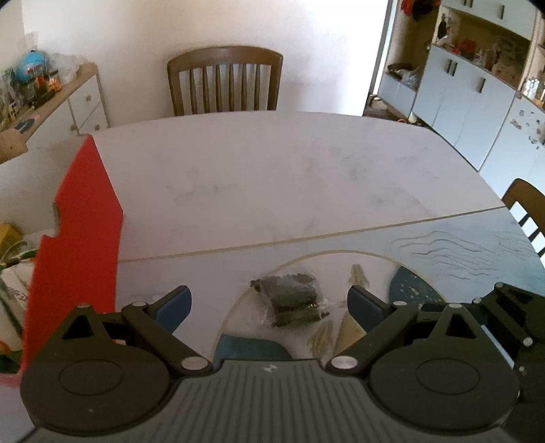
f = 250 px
The wooden chair at (x=226, y=56) nearer to the lens than the white table at (x=273, y=164)? (Y/N)
N.
Of the two, point (x=355, y=140) and the red cardboard box at (x=78, y=245), which one is farther back?
point (x=355, y=140)
Estimate how far from the lens point (x=373, y=103) is. I need it in centimeters. Just the number.
239.4
How far are the white table at (x=273, y=164) and the wooden chair at (x=226, y=56) from each other? I need it in centimeters. Just the number.
75.2
Tell me the distance between the camera and point (x=353, y=231). I need it in centimeters. Just the number.
26.7
Is distance camera to point (x=244, y=36) smaller than 60 cm? (Y/N)
N.
